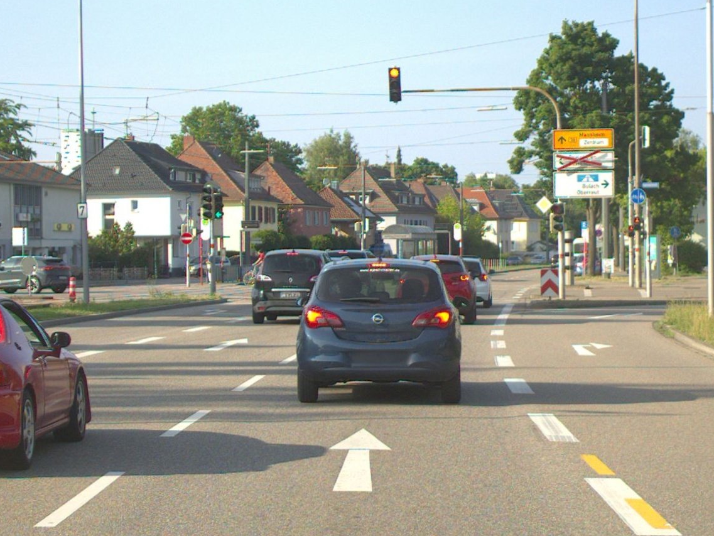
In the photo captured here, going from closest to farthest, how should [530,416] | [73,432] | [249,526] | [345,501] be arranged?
[249,526]
[345,501]
[73,432]
[530,416]

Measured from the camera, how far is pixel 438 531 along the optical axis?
1182 cm

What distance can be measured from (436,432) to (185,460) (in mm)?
3308

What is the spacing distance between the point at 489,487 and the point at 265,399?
8.22 m

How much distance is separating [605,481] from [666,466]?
1164mm

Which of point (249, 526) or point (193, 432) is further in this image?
point (193, 432)

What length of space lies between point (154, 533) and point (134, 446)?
16.8 feet

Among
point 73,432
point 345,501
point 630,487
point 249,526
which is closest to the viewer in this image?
point 249,526

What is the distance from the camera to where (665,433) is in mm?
18656

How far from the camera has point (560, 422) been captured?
764 inches

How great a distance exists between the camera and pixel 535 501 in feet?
43.6

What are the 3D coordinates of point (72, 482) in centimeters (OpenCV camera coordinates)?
(-188, 140, 1417)

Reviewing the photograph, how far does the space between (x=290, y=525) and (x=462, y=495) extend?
194 cm

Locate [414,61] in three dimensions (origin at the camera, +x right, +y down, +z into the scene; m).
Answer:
(1.87, -6.72, 70.53)

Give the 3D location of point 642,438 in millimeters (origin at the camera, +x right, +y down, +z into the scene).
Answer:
(2394, 1419, 18037)

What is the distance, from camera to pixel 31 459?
14.4 m

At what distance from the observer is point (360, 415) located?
19.9 meters

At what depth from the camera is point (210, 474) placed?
14.8m

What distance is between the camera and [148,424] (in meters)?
18.8

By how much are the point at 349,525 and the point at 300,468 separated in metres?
3.16

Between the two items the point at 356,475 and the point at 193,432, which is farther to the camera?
the point at 193,432

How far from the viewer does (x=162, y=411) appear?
20359 mm

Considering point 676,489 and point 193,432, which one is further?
point 193,432
